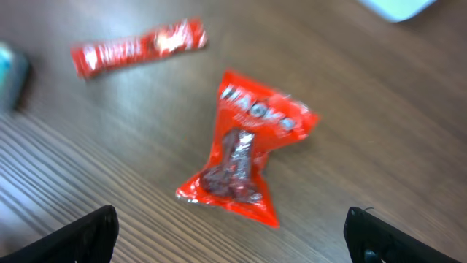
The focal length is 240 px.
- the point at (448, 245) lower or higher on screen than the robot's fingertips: Lower.
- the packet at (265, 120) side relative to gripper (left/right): Right.
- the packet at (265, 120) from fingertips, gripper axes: Right: 35 mm, then down: 22 mm, then forward: 159 mm.
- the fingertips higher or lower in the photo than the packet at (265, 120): Lower.
